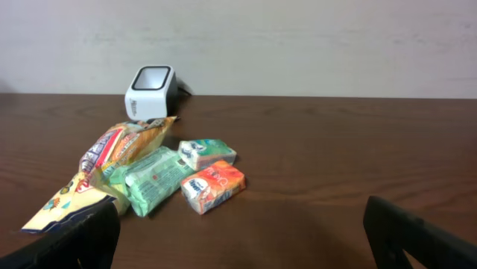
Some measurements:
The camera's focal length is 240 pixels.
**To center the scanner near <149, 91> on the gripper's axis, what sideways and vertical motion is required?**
Left: 7.1 inches / down: 2.2 inches.

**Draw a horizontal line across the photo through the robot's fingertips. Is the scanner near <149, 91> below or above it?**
Above.

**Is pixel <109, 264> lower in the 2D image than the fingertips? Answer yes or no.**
Yes.

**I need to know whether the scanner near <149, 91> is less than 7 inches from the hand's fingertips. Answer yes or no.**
No.

